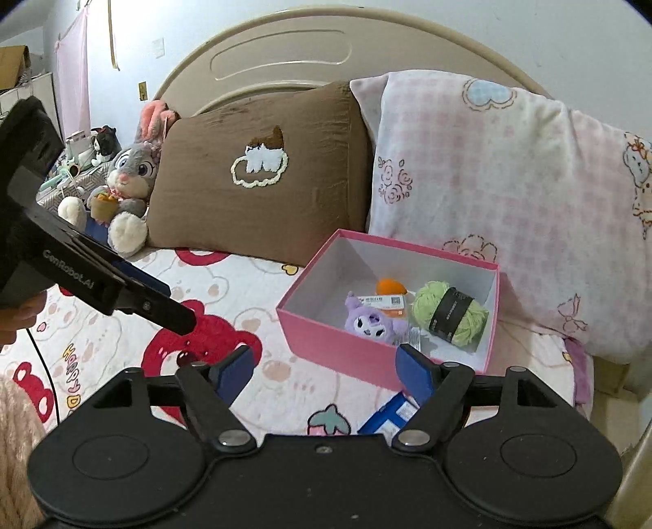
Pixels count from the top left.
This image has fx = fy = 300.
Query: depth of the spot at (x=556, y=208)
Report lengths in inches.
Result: 13.1in
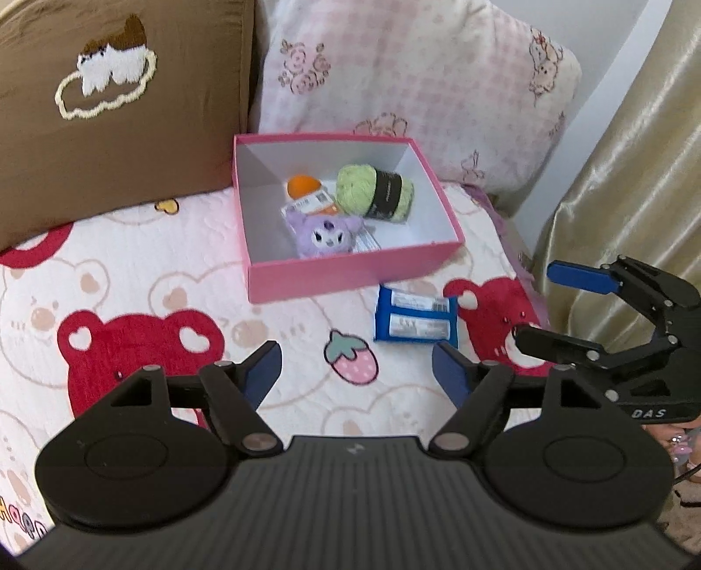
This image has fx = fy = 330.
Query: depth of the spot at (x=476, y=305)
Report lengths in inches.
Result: 20.1in
